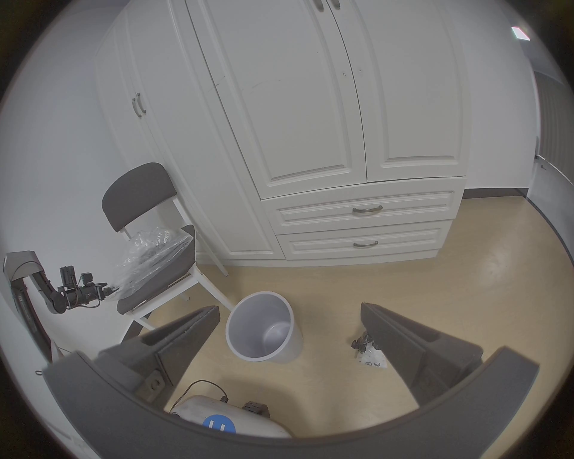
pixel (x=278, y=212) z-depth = 62.7 cm.
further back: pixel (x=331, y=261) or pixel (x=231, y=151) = Pixel (x=331, y=261).
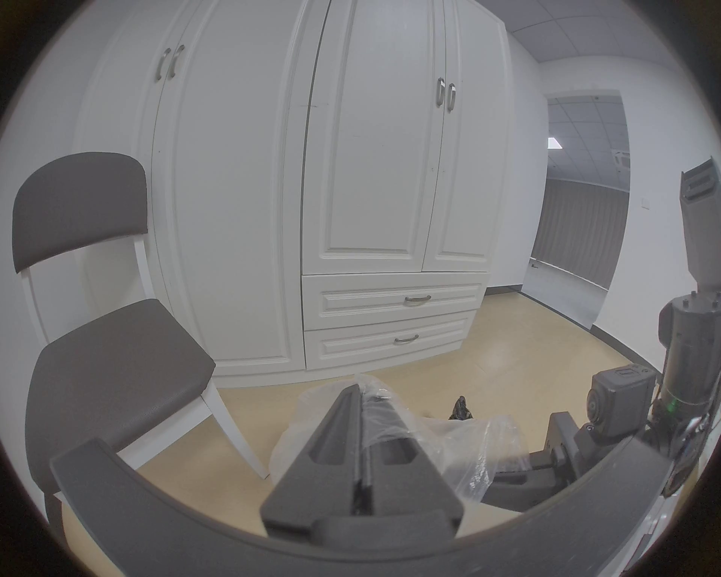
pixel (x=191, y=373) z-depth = 18.9 cm.
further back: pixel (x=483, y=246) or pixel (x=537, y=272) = Pixel (x=537, y=272).
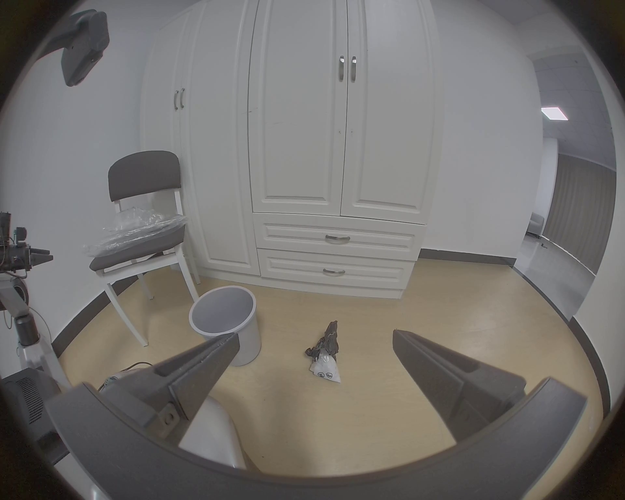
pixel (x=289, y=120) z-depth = 55.7 cm.
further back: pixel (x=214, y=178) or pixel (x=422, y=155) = Pixel (x=214, y=178).
